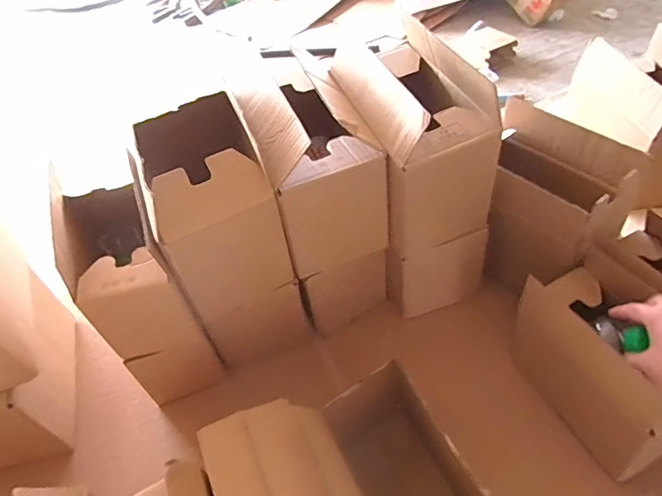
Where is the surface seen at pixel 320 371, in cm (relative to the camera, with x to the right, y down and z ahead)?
(-1.6, 19.4, 77.5)

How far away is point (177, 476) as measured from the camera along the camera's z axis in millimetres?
476

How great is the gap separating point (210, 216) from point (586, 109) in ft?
2.607

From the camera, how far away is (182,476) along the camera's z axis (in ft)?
1.587

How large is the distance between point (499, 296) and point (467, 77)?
36.6 cm

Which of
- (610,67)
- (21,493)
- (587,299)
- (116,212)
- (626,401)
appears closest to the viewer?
(21,493)

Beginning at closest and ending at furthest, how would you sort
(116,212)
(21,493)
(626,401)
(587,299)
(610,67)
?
(21,493), (626,401), (587,299), (116,212), (610,67)

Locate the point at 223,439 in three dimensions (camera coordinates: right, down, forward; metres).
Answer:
(-0.117, 0.208, 0.534)

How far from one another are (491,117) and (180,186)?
35.2 cm

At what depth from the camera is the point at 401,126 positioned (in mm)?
533

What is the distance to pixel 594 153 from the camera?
682 mm

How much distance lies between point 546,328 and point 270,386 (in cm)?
41.2

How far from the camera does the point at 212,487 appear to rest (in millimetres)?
509

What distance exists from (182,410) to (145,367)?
0.134 m

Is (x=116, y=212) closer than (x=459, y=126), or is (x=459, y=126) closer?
(x=459, y=126)

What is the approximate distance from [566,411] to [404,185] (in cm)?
35.4

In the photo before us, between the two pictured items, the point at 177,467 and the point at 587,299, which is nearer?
the point at 177,467

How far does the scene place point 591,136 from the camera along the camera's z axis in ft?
2.220

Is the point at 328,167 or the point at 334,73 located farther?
the point at 334,73

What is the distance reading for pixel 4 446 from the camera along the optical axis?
0.647 meters

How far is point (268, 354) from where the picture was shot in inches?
29.91

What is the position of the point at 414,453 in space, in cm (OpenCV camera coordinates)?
(11.0, 27.2, 65.0)

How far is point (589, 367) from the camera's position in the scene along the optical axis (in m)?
0.539
